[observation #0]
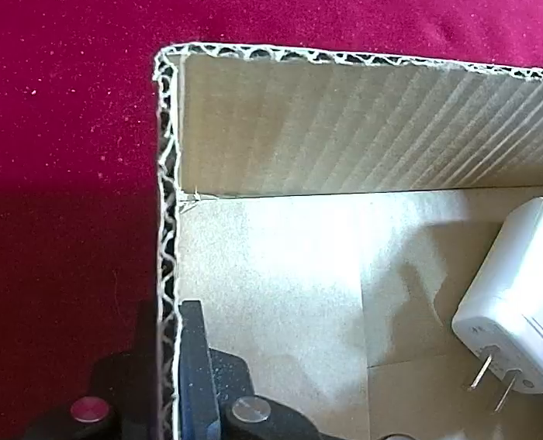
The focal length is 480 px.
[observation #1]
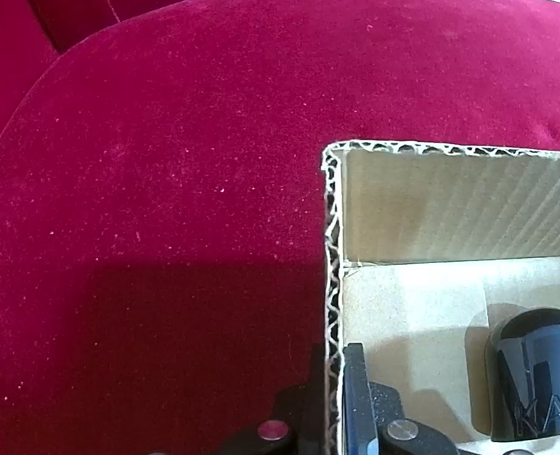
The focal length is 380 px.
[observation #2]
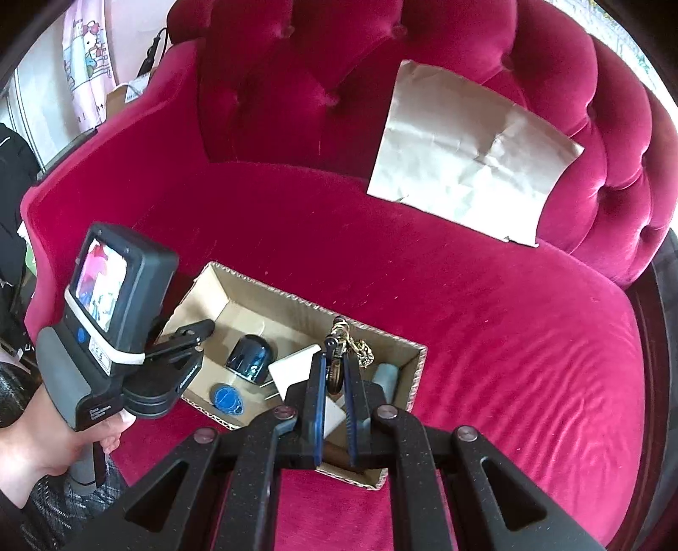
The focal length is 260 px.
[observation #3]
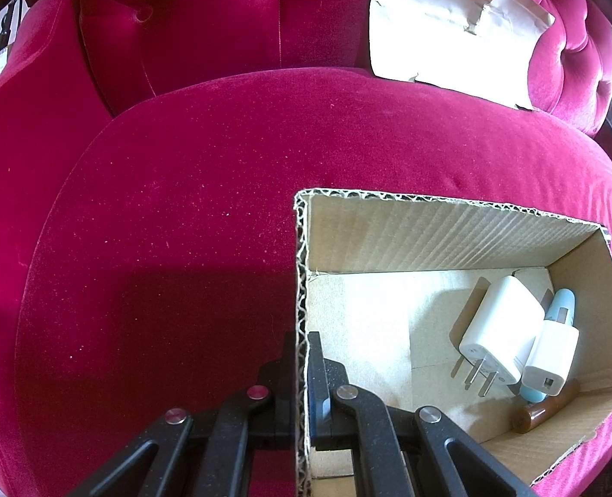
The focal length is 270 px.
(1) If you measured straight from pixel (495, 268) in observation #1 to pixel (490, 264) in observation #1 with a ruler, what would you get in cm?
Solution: Approx. 0.3cm
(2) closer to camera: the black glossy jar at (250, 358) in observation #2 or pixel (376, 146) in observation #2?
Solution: The black glossy jar at (250, 358) in observation #2
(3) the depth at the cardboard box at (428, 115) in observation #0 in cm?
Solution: Approx. 12.9cm
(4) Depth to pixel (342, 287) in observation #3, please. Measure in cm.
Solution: Approx. 16.8cm
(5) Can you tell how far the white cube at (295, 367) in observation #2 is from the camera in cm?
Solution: Approx. 21.9cm
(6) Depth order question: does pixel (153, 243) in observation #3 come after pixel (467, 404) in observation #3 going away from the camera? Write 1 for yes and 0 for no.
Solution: 1
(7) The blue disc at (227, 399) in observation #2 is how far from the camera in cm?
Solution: Approx. 21.4cm
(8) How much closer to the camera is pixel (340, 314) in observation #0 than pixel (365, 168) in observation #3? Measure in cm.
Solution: 7.5cm
